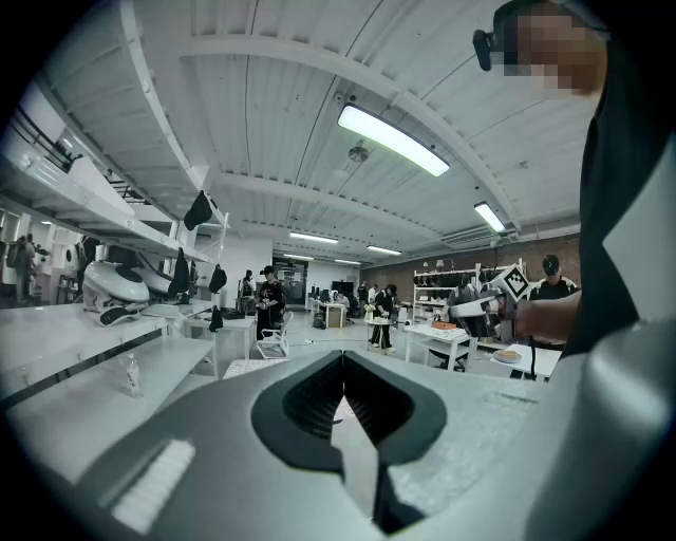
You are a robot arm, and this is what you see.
closest to lens, pixel 316,309 or pixel 395,209 ... Pixel 395,209
measured depth of pixel 484,219 ... 2.49m
distance to pixel 402,274 minus distance to pixel 244,365 ... 4.08m
lens-to-pixel 382,136 distance ... 1.07m
pixel 395,209 / pixel 402,274 distance ... 2.70m
pixel 412,318 range from camera ... 4.35m
